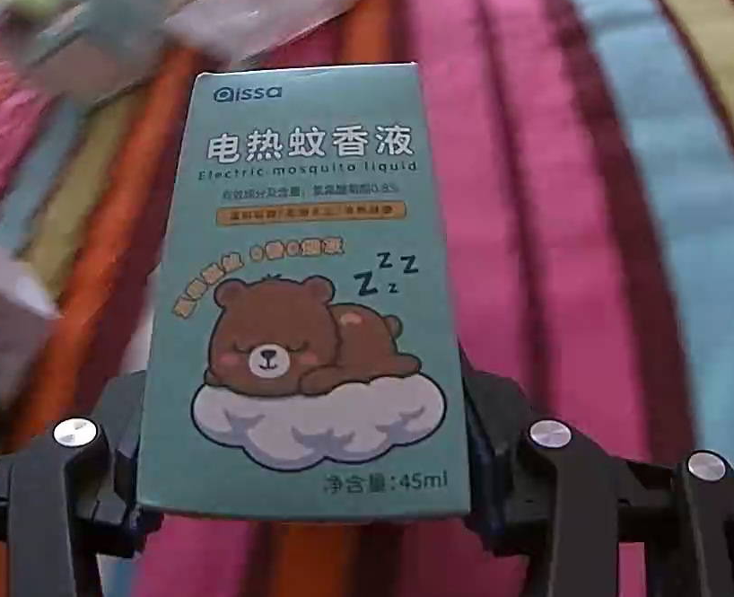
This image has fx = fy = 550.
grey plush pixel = Not in view.
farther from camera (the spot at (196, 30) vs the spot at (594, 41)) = The spot at (196, 30).
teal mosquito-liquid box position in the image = (303, 293)
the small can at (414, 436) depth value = Not found.
